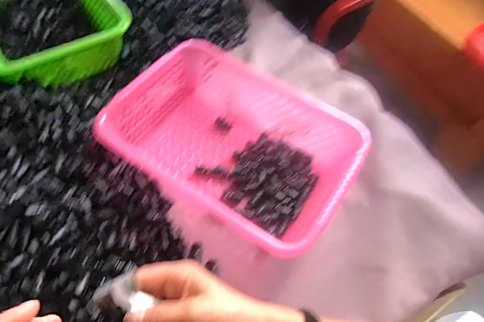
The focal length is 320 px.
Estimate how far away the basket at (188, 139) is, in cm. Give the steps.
Edge pixels: (127, 85), (336, 210)
Physical size ≈ 33.6 cm
Size in pixels = √((336 - 127)² + (210 - 85)²) = 244 px
Depth = focal length × physical size / size in pixels = 320 × 33.6 / 244 = 44.1 cm
